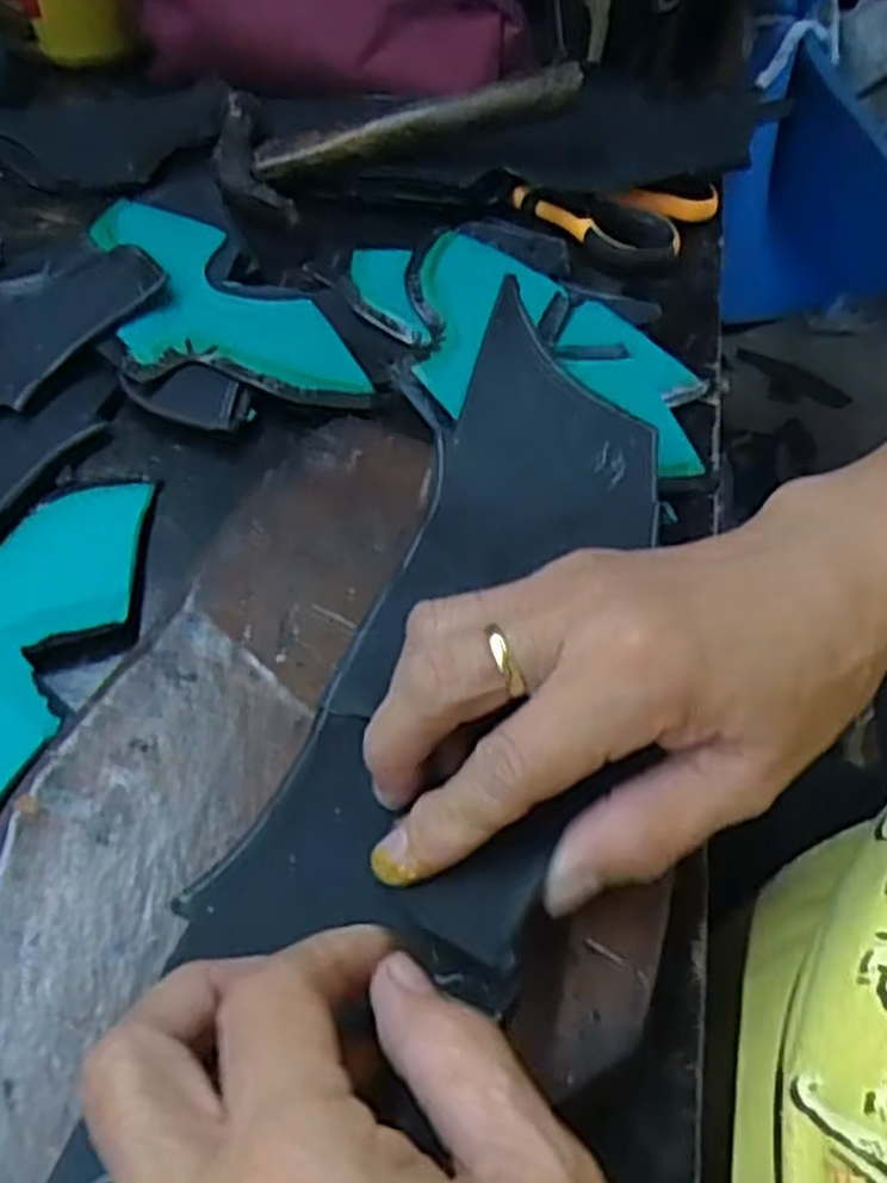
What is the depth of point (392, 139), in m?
0.458
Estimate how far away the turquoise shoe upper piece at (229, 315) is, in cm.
41.1
